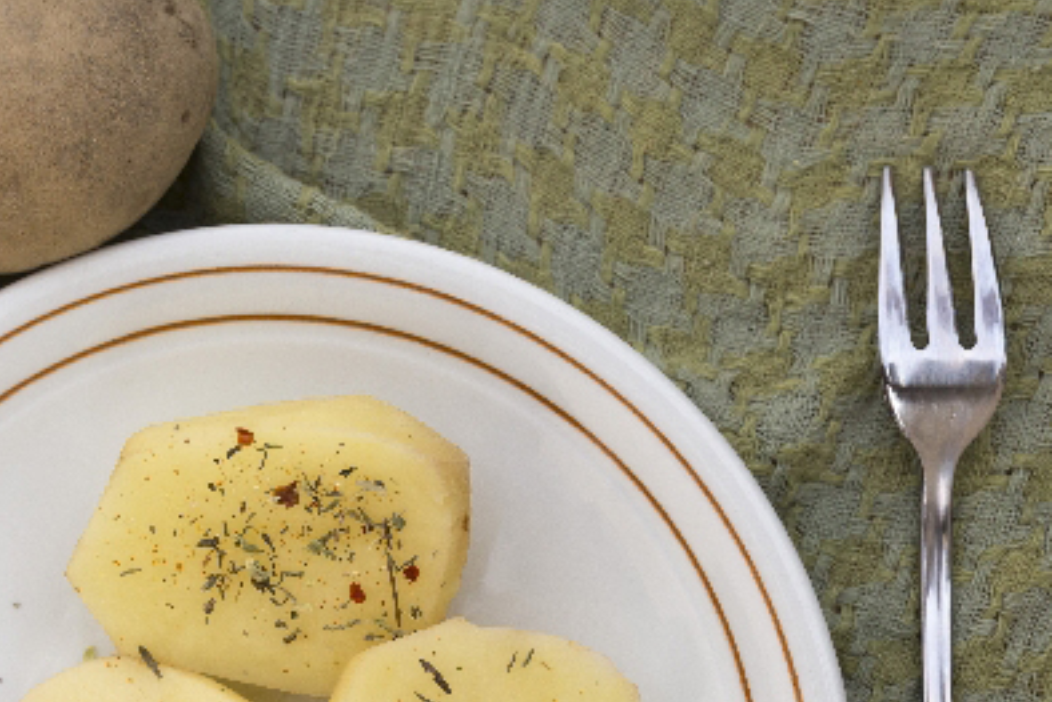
Say the depth of the fork tine at pixel [893, 281].
Options: 0.364 m | 0.115 m | 0.205 m | 0.065 m
0.364 m
Tell me the distance from the camera to the boiled potato at pixel [276, 540].
Options: 0.573 m | 0.218 m | 0.930 m | 0.354 m
0.354 m
What is the depth value of the silver fork at pixel [943, 425]?
Options: 0.363 m | 0.796 m
0.363 m
Report the depth value at the spot at [519, 521].
Options: 0.368 m | 0.130 m | 0.077 m | 0.219 m
0.368 m
How far is the spot at [348, 636] from where the picture was taken?
Options: 0.778 m | 1.708 m | 0.355 m
0.355 m
